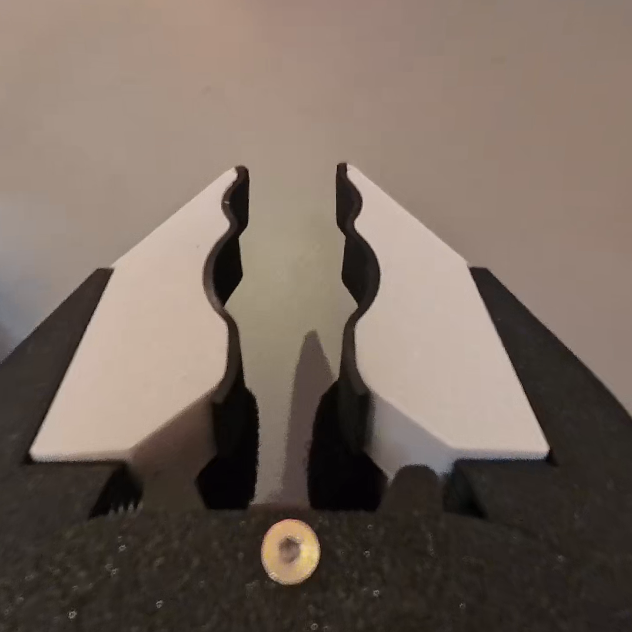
I'm trying to figure out how much farther back pixel (29, 314) is than pixel (65, 384). Any idea? Give it in centimetres. 15.1 centimetres
I'm trying to figure out how much farther back the plain grey table at pixel (406, 24) is than pixel (584, 472). Any idea? Give it in centimetres. 18.4 centimetres
I'm trying to figure out how much farther back pixel (45, 231) is than pixel (514, 472). Any idea? Give it in centimetres. 17.0 centimetres
In this picture, how far from the camera is pixel (122, 120)? Give it in centimetres. 25.4 centimetres
